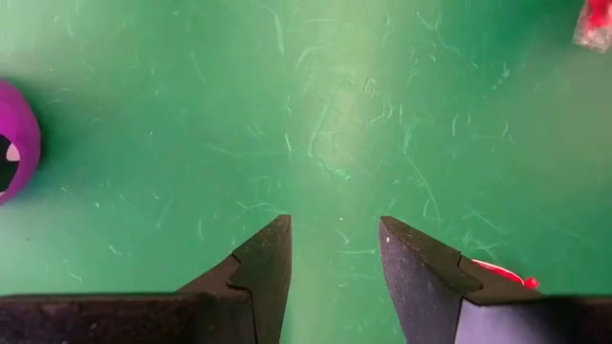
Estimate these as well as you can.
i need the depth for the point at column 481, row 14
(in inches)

Maybe 11.2 in.

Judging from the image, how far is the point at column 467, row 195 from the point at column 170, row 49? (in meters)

Roughly 0.298 m in a straight line.

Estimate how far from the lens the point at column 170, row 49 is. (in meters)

Maybe 0.259 m.

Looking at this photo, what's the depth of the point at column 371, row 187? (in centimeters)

Close to 28.5 cm.

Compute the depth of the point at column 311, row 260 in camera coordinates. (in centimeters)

That's 28.4 cm.

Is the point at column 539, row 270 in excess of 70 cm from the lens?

no

